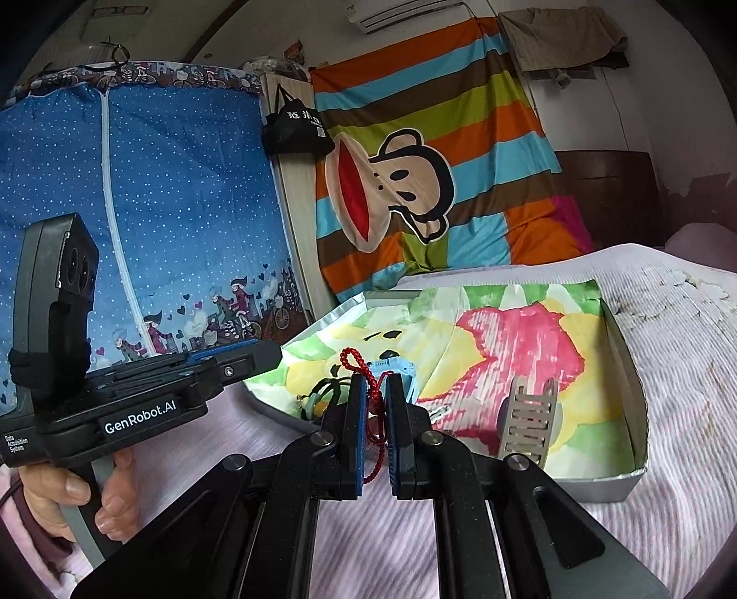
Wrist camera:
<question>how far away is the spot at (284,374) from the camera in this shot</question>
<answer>0.303m</answer>
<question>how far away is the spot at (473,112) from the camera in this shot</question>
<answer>1.156m</answer>
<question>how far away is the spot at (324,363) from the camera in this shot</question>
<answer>0.327m</answer>
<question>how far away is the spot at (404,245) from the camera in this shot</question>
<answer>1.250m</answer>
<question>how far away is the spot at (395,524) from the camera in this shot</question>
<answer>0.130m</answer>
